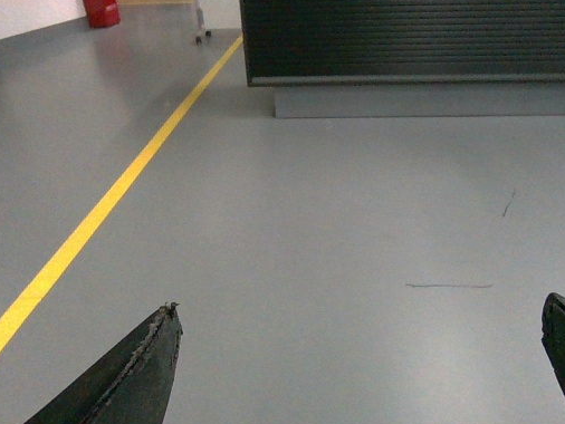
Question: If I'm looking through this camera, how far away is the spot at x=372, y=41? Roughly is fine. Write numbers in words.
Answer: one hundred fifty centimetres

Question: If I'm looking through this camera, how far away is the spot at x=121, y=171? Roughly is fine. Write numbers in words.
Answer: one hundred forty-five centimetres

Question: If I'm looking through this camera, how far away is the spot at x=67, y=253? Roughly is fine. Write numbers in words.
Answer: one hundred ten centimetres

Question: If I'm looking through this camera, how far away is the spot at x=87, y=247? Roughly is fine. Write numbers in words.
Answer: one hundred eleven centimetres

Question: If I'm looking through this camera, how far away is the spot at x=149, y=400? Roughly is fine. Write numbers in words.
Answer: nine centimetres

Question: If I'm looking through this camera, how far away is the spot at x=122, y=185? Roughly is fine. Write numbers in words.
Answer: one hundred thirty-seven centimetres

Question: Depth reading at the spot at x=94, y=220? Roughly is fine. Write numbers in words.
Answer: one hundred twenty-one centimetres

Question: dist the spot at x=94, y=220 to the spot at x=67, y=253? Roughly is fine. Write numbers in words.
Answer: fourteen centimetres

